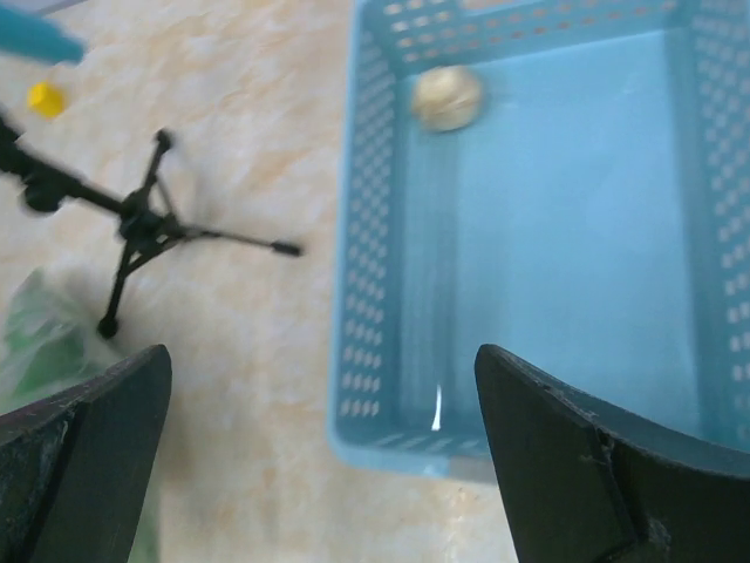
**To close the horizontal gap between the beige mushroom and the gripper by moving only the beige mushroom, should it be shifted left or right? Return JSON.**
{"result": "left"}

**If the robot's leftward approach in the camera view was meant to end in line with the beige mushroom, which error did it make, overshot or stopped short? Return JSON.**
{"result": "overshot"}

